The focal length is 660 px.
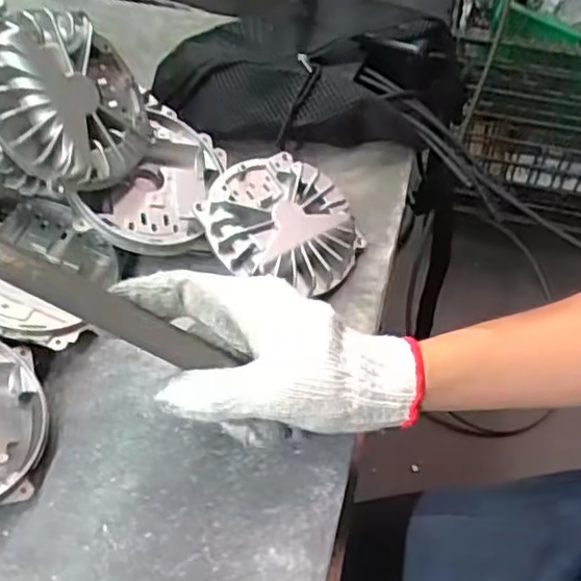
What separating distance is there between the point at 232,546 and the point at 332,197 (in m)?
0.248

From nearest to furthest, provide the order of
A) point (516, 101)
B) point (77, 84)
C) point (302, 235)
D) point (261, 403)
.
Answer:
point (261, 403), point (77, 84), point (302, 235), point (516, 101)

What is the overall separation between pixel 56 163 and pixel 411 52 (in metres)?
0.310

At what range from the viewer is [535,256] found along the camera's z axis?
147.0 centimetres

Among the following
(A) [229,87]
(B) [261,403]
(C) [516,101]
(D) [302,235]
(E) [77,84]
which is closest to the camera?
(B) [261,403]

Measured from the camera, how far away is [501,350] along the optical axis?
1.263 feet

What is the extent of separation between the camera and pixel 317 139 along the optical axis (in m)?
0.553

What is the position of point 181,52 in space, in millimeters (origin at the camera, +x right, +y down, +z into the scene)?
(-92, -202, 569)

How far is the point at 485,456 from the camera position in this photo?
2.374 ft

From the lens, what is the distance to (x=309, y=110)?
1.711 ft

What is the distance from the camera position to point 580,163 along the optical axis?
1359mm

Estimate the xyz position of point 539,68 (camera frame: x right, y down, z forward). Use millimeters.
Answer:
(465, -414, 1210)

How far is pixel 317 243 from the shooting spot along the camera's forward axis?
1.514ft

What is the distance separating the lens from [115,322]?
13.73 inches

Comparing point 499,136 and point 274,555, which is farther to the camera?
point 499,136

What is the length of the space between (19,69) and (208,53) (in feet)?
0.676

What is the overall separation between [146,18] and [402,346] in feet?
1.582

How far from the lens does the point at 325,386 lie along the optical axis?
34.8cm

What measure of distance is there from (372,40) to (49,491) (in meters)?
0.427

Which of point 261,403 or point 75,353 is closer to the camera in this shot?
point 261,403

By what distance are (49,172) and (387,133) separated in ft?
0.919

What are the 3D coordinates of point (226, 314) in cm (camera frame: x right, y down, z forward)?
(-3.5, 1.3, 36.2)

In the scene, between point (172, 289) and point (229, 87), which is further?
point (229, 87)
